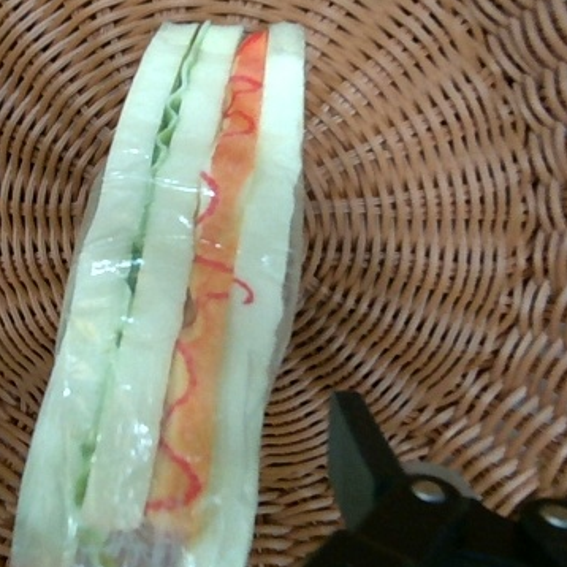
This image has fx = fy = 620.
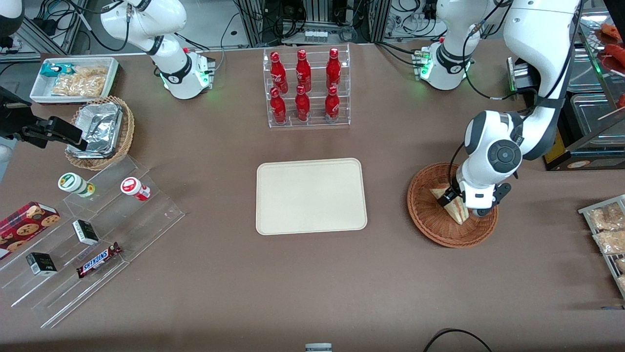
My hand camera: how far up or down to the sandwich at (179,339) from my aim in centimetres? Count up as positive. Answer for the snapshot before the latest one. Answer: 2.7
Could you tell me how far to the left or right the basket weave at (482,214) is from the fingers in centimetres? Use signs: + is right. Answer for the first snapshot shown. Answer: 10.7
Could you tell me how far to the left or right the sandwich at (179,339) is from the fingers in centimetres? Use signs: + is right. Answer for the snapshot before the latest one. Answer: 0.7
